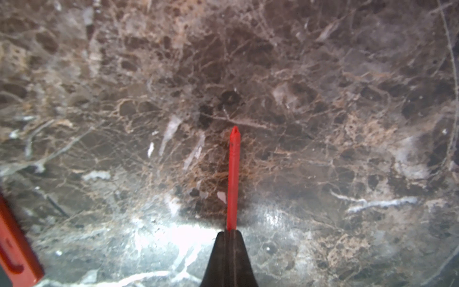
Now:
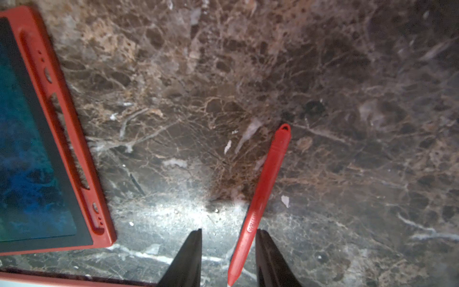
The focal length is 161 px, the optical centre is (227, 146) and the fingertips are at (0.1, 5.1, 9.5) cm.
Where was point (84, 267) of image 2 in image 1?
out of view
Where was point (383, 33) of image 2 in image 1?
[278, 19]
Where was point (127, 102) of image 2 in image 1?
[28, 116]
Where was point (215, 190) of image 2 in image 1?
[146, 198]
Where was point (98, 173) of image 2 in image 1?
[7, 202]
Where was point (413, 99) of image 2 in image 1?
[319, 78]
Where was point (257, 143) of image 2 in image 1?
[180, 141]
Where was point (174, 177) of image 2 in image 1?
[98, 191]
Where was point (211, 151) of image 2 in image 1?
[134, 157]
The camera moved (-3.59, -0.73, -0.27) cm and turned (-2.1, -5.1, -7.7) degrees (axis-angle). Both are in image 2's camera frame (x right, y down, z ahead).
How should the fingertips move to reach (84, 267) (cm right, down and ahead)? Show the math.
Match in image 1: out of view, so can't triangulate
Depth: about 12.9 cm
Right of the camera: about -11.5 cm
Down from the camera: about 9.1 cm
From the fingertips = (right, down, depth) - fingertips = (-11.5, 9.1, 12.9) - (0.1, 5.1, 9.5) = (-11.6, 4.0, 3.4) cm
Between the fingers? no
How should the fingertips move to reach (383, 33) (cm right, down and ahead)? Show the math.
Match in image 1: (278, 19)
Lens distortion: small
Corrected for the turn = (278, 19) rotated by (2.1, 5.1, 7.7) degrees = (315, 14)
Parallax in x = 315 - 383 = -68 px
Pixels from centre = 315 - 227 = 88 px
Depth = (focal length * move right - pixels from centre * move ahead) / parallax = (161 * (-3.59) - 88 * (-0.27)) / (-68) = (-577.99 - (-23.76)) / (-68) = -554.23 / (-68) = 8.2 cm
Right of the camera: about 7.9 cm
Down from the camera: about -5.3 cm
From the fingertips = (right, down, depth) - fingertips = (7.9, -5.3, 8.2) - (0.1, 5.1, 9.5) = (7.8, -10.4, -1.3) cm
Between the fingers? no
